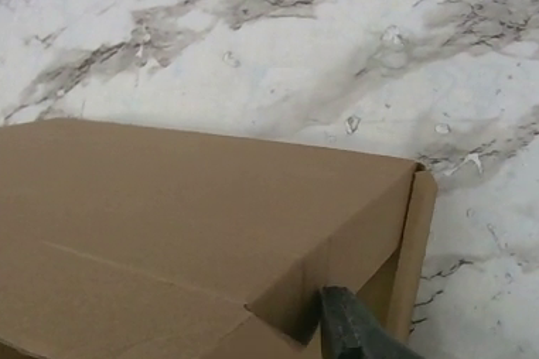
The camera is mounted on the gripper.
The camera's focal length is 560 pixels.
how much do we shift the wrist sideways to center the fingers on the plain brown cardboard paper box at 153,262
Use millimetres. 24 mm to the left, roughly.
